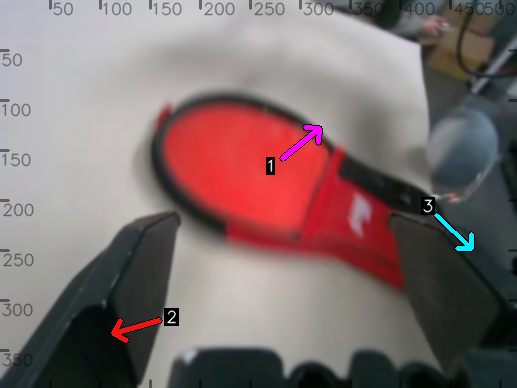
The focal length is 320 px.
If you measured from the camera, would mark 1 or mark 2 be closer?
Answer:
mark 2
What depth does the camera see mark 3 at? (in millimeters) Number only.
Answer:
71
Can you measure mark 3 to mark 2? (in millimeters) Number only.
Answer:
78
